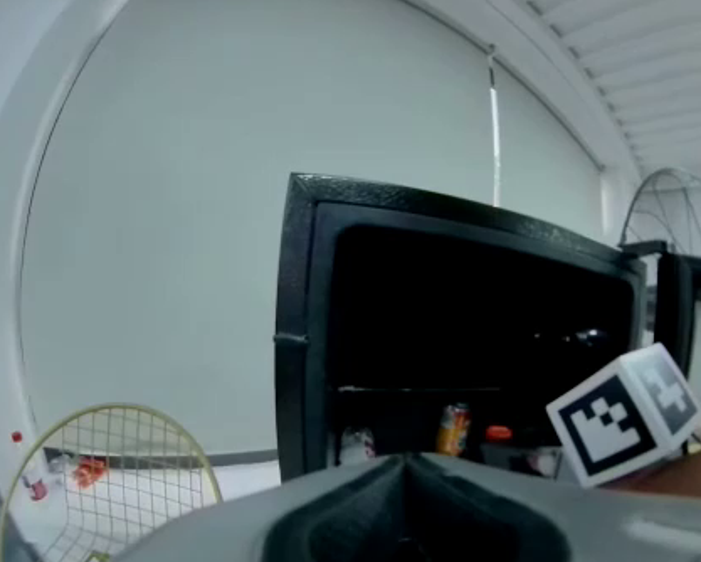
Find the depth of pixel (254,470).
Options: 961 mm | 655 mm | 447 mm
655 mm
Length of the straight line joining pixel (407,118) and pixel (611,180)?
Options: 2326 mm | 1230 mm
2326 mm
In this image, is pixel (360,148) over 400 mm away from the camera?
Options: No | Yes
Yes
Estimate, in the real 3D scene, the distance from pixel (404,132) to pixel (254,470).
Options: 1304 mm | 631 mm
1304 mm
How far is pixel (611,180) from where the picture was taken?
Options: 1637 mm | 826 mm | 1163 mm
1637 mm
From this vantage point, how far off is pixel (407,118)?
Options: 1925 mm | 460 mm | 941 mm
941 mm
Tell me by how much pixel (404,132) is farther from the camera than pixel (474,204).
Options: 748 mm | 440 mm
748 mm
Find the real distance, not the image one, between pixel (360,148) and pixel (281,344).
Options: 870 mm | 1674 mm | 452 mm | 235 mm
870 mm
